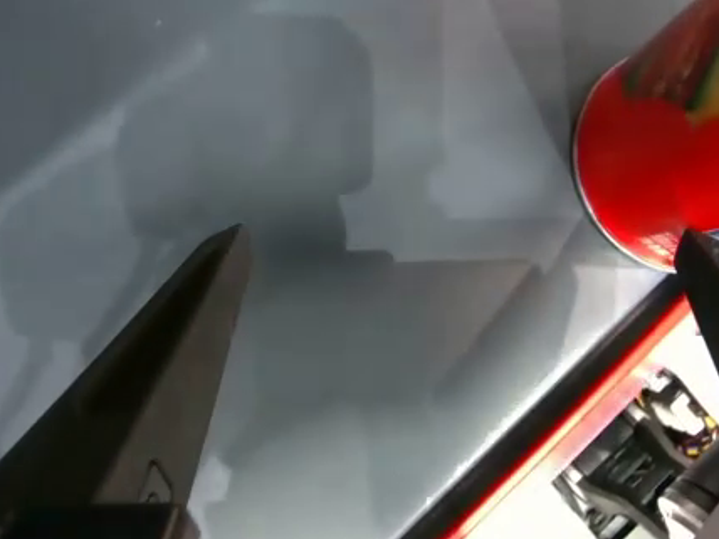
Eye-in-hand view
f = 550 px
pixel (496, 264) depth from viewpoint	0.163 meters.
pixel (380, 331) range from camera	0.163 meters.
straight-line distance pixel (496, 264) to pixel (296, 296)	0.060 meters.
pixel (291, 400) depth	0.162 meters.
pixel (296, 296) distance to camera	0.165 meters.
